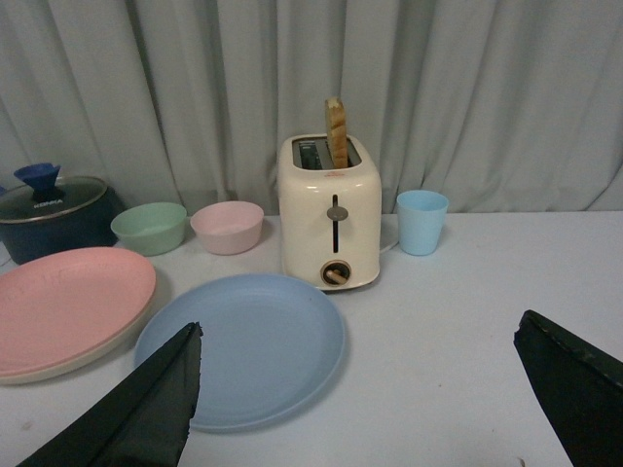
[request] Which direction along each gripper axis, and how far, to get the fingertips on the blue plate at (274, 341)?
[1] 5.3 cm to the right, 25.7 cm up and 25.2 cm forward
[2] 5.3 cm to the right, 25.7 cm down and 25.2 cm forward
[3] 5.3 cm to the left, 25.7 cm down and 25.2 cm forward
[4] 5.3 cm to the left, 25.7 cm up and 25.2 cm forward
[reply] [3] 5.3 cm to the left, 25.7 cm down and 25.2 cm forward
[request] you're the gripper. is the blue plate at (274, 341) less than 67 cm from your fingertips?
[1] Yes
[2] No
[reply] [1] Yes
